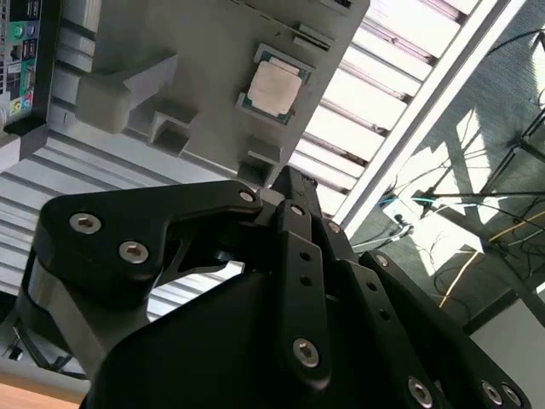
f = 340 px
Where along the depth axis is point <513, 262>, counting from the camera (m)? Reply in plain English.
In this image, the depth of point <513, 262> is roughly 1.364 m.
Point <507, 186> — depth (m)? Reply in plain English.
From the lens, point <507, 186> is about 1.279 m away.
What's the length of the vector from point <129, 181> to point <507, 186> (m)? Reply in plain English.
The direct distance between point <129, 181> and point <507, 186> works out to 1.390 m.
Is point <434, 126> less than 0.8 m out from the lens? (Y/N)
N
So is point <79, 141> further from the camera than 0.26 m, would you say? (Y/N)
Y
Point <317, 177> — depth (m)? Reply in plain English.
From the viewpoint of this photo, point <317, 177> is 0.387 m away.
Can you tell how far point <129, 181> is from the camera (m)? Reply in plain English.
The distance from the camera to point <129, 181> comes out to 0.398 m.
